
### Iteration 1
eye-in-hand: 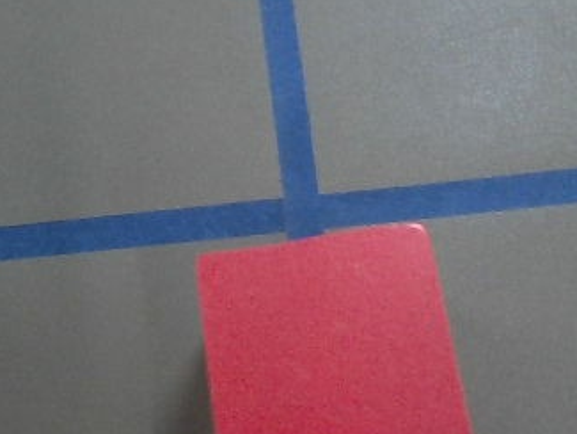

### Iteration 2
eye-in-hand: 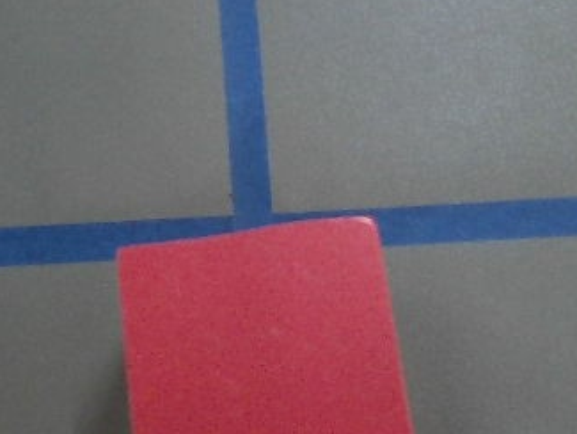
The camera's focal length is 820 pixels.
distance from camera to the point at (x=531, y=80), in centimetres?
21.9 cm.
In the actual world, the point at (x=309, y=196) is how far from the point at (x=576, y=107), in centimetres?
7.3 cm.
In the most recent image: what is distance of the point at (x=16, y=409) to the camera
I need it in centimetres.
19.4 cm.
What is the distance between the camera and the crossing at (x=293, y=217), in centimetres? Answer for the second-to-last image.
22.9 cm.
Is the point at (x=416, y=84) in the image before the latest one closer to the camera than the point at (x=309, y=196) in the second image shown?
No.
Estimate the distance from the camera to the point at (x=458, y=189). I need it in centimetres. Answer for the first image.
23.1 cm.
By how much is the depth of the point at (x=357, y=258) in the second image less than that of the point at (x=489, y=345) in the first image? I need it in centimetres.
6.3 cm.
